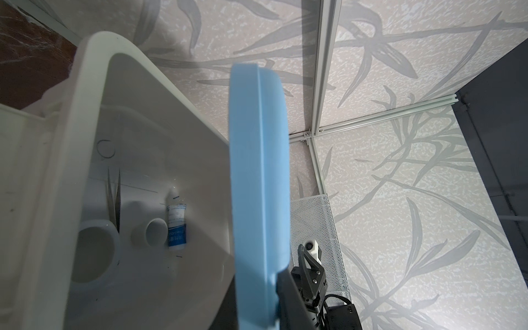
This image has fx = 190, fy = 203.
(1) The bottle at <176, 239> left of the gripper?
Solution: yes
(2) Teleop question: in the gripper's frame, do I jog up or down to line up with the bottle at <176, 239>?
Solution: down
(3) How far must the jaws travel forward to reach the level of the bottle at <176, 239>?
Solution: 20.4 centimetres
